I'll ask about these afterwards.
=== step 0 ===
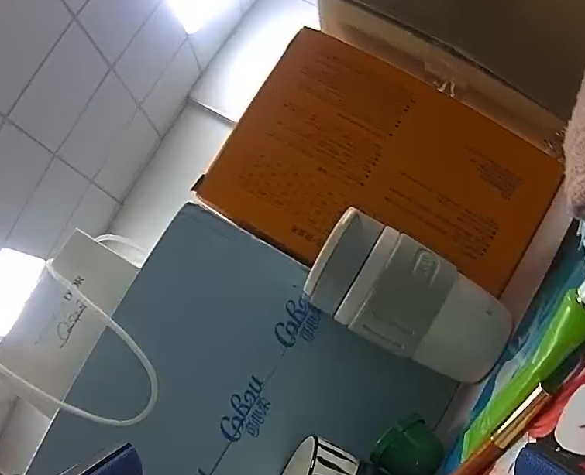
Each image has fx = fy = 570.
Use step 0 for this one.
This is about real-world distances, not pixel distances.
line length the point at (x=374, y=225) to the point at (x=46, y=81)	279.7 cm
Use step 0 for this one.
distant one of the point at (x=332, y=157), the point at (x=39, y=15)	the point at (x=39, y=15)
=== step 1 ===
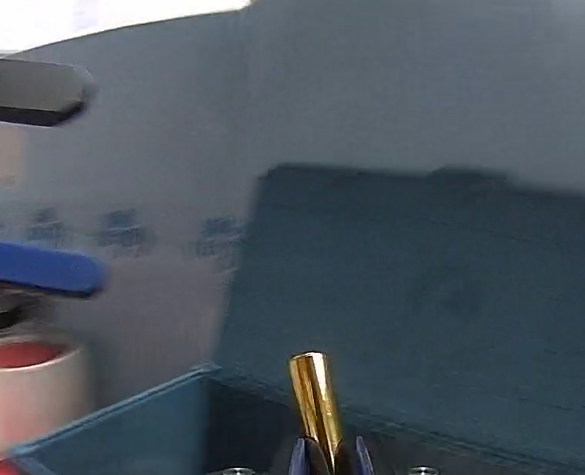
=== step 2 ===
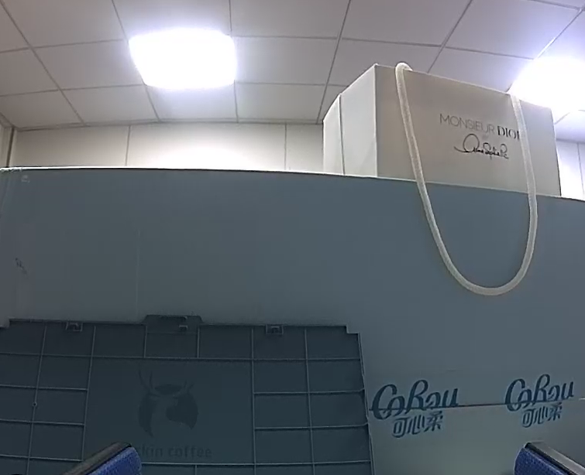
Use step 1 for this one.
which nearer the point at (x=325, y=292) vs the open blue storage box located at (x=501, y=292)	the open blue storage box located at (x=501, y=292)
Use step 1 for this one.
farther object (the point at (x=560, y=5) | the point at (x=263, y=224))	the point at (x=263, y=224)
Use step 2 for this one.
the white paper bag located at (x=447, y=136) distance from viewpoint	39.3 cm
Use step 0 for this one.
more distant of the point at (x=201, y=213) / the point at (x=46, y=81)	the point at (x=46, y=81)
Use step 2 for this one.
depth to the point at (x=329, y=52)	335.1 cm
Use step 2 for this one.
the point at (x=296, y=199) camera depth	34.2 cm
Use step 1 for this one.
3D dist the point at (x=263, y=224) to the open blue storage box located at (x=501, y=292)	11.3 cm
